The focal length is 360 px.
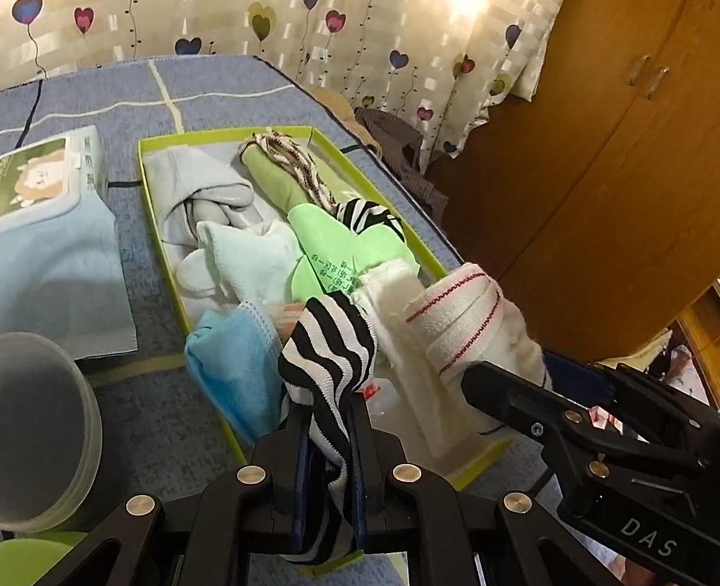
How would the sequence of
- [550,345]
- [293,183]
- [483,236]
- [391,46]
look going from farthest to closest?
[483,236]
[550,345]
[391,46]
[293,183]

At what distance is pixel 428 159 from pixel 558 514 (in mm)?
1016

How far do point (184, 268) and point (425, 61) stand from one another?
0.816 meters

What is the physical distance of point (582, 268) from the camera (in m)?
0.791

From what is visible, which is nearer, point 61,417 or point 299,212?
point 61,417

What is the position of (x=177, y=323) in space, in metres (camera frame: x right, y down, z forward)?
(-0.097, 0.016, 0.174)

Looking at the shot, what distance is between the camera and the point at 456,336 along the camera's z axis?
14.1 centimetres

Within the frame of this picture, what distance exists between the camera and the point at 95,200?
0.123 metres

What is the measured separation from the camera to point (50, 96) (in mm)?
264

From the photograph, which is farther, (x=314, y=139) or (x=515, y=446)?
(x=314, y=139)

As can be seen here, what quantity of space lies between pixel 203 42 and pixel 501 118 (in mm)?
745

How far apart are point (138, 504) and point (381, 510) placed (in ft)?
0.179

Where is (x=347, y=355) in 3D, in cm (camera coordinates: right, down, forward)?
(-0.4, 2.0, 11.8)

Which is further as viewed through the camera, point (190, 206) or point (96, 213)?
point (190, 206)

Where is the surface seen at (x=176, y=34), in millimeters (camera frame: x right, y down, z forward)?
(-280, -426, 416)

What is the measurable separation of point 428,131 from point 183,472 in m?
0.942

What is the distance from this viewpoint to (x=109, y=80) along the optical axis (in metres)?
0.317

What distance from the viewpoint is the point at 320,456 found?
0.092m

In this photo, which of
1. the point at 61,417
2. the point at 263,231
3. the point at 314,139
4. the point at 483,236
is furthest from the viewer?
the point at 483,236

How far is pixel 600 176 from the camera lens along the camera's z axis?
68.5 cm

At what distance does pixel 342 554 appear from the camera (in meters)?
0.087

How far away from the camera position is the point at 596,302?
778 mm

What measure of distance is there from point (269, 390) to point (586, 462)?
4.17 inches
